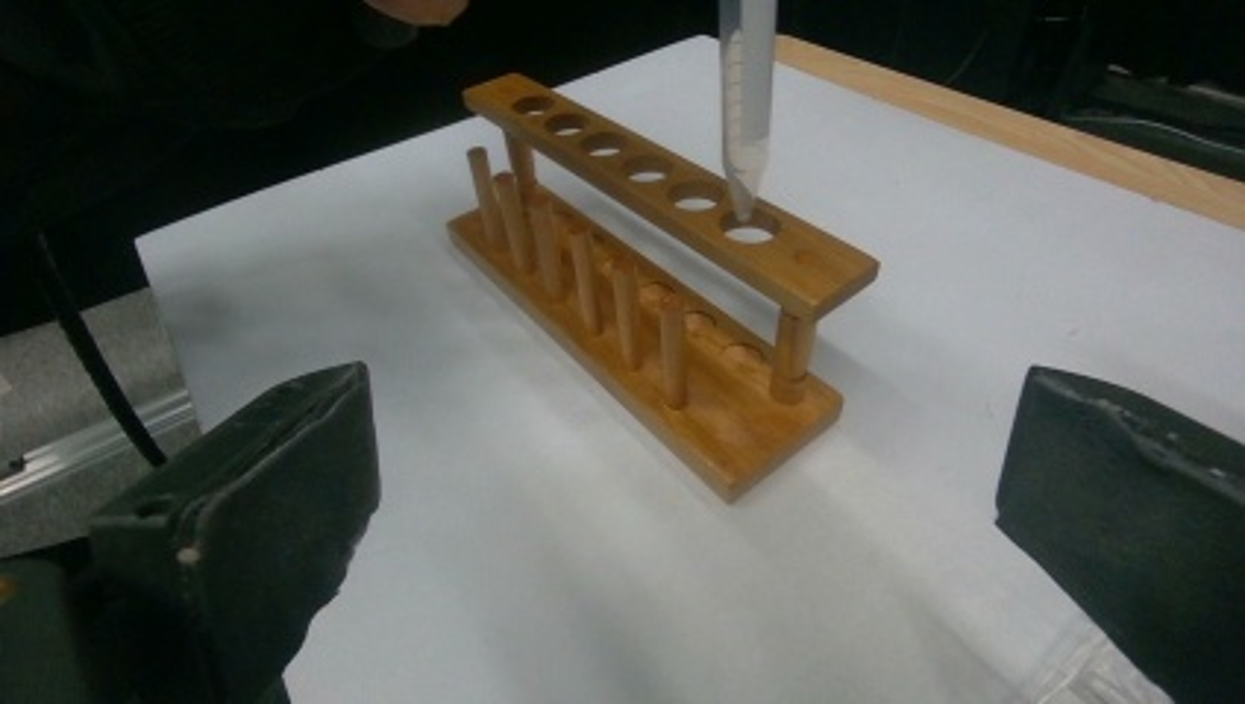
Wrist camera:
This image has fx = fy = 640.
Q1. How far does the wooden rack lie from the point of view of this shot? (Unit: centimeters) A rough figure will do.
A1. Looks like 28 centimetres.

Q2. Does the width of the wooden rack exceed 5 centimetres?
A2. Yep.

